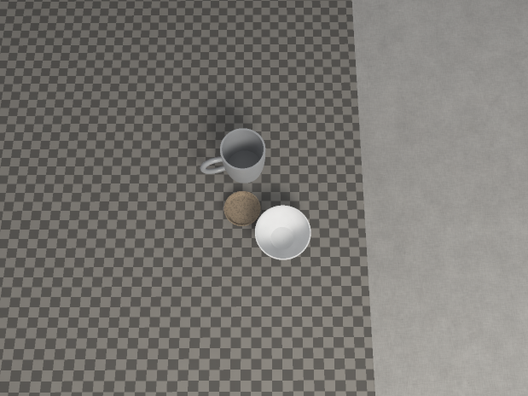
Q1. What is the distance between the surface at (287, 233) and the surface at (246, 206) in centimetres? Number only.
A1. 9.3

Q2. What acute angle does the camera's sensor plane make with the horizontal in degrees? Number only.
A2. 18

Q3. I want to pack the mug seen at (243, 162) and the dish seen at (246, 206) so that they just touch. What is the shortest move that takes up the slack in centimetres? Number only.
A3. 1.7

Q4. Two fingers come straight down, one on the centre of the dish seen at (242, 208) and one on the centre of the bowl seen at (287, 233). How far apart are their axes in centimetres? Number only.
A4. 9.2

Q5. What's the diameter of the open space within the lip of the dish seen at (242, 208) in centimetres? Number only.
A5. 6.4

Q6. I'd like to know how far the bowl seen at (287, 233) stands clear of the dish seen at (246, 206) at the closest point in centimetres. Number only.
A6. 2.2

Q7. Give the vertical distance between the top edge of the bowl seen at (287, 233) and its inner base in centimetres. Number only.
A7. 4.1

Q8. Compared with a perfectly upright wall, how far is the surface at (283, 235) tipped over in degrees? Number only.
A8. 90

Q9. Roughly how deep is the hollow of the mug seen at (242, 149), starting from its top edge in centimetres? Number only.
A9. 8.0

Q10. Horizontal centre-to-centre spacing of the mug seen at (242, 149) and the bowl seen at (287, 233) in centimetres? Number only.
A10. 15.8

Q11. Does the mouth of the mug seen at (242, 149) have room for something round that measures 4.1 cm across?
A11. Yes

